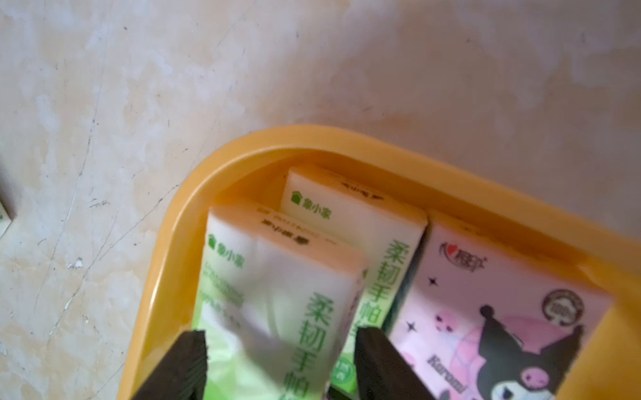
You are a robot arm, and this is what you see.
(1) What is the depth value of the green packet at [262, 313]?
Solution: 3.9 inches
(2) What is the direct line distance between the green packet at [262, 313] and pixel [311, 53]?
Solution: 4.1 inches
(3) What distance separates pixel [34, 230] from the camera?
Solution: 7.7 inches
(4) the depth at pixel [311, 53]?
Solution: 5.6 inches
